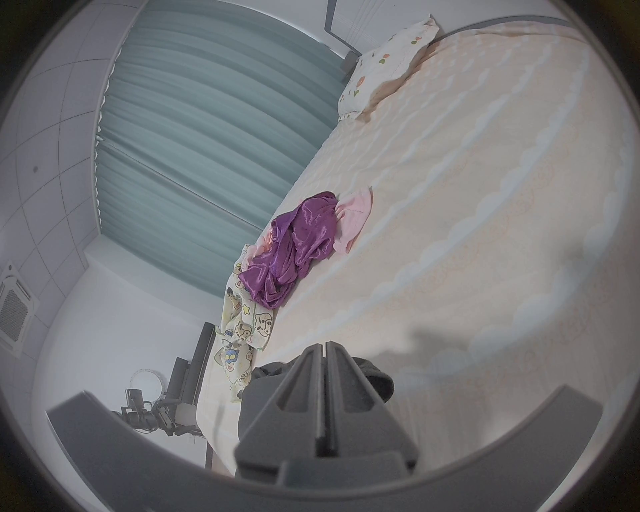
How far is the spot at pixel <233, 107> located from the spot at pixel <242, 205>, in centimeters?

91 centimeters.

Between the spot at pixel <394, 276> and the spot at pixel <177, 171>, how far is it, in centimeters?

205 centimeters.

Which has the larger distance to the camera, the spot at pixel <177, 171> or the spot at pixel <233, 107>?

The spot at pixel <177, 171>.

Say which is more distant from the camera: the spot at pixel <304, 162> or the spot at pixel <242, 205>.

The spot at pixel <242, 205>.

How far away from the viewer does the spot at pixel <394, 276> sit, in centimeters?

15 centimeters.

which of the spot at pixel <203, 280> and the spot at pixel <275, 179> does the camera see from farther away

The spot at pixel <203, 280>.

